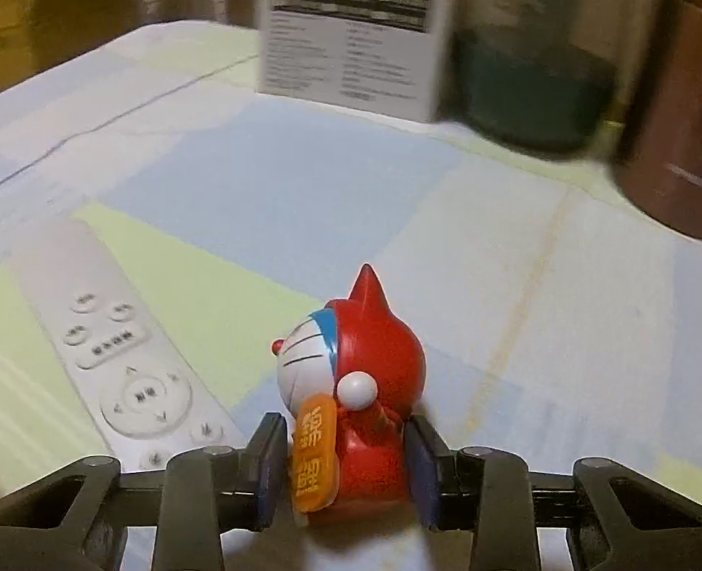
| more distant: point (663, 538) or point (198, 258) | Point (198, 258). |
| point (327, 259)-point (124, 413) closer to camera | Point (124, 413). |
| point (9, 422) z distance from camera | 16cm. |
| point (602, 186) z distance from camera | 33cm. |
